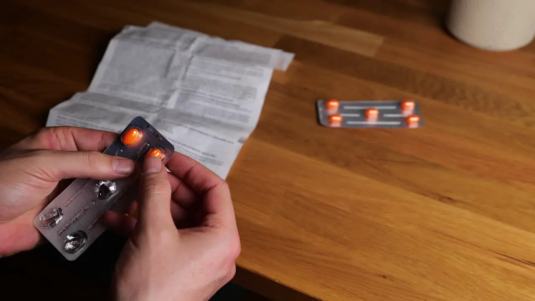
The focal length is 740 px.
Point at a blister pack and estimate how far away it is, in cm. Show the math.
Pixel: (100, 194)
Endpoints: (53, 244), (156, 131)
Span in pixels = sqrt((156 - 53)^2 + (244 - 131)^2) = 153 px
Real span ≈ 10.0 cm
Depth = focal length * real span / span in pixels = 740 * 10.0 / 153 = 48.4 cm
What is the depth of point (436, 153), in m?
0.55
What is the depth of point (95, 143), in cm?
50.1
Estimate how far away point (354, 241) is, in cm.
48.4
